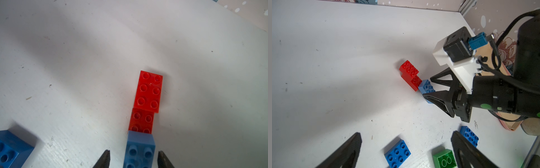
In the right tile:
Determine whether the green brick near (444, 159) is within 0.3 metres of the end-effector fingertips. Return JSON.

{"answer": true}

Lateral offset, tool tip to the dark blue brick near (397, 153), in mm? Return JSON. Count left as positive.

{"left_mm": 16}

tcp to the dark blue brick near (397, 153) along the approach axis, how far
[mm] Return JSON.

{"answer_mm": 52}

